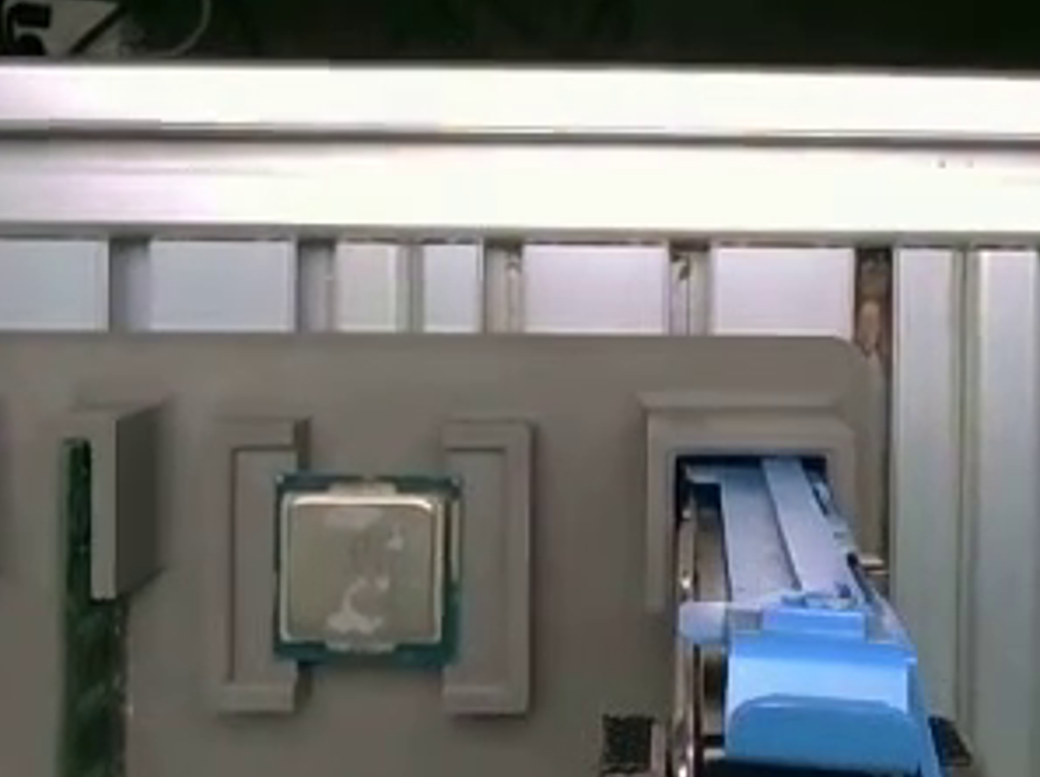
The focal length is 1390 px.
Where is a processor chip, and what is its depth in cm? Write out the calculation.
Pixel: (365, 540)
Edge pixels: (367, 477), (367, 656)
Apparent size = 656 − 477 = 179 px
Physical size ≈ 3.6 cm
Depth = focal length × physical size / apparent size = 1390 × 3.6 / 179 = 28.0 cm
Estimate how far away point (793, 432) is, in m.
0.271
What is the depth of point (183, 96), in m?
0.292
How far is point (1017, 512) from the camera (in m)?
0.299
